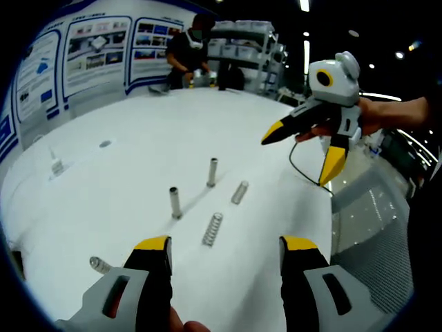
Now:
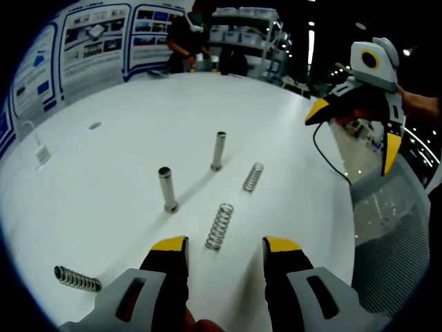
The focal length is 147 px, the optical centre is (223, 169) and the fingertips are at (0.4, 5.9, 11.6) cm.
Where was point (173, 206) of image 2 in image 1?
[178, 214]
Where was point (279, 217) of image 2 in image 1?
[259, 223]
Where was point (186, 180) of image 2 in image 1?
[189, 193]
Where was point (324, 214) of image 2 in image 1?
[300, 222]
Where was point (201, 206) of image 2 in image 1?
[199, 214]
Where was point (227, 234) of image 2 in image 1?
[218, 234]
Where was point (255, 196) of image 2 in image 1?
[240, 207]
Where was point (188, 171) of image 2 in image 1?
[189, 187]
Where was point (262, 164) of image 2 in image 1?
[248, 181]
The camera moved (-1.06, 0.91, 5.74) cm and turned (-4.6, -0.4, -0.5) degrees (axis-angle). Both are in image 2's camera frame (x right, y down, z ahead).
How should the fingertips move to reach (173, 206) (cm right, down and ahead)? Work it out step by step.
Same point in image 1: (178, 214)
Lens distortion: small
Without the rotation = (178, 214) rotated by (4.6, 0.4, 0.5) degrees = (180, 201)
Parallax in x = 180 − 173 = 7 px, too small to triangulate
Depth ≈ 14.8 cm
Right of the camera ≈ -5.4 cm
Down from the camera ≈ 4.0 cm
From the fingertips = (right, down, depth) − fingertips = (-5.4, 4.0, 14.8) − (0.4, 5.9, 11.6) = (-5.8, -1.9, 3.2) cm
Is that point where the fingertips would close? no
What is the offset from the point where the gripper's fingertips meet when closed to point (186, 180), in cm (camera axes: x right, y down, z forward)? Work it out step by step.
Same point in image 1: (189, 193)
Lens distortion: small
Without the rotation = (189, 193) rotated by (4.6, 0.4, 0.5) degrees = (190, 181)
Parallax in x = 190 − 186 = 4 px, too small to triangulate
Depth ≈ 19.0 cm
Right of the camera = (x − centre x) × depth ÷ focal length = (186 − 223) × 19.0 ÷ 147 = -4.8 cm
Down from the camera = (y − centre y) × depth ÷ focal length = (180 − 169) × 19.0 ÷ 147 = 1.4 cm
From the fingertips = (right, down, depth) − fingertips = (-4.8, 1.4, 19.0) − (0.4, 5.9, 11.6) = (-5.2, -4.5, 7.4) cm
Is that point where the fingertips would close? no
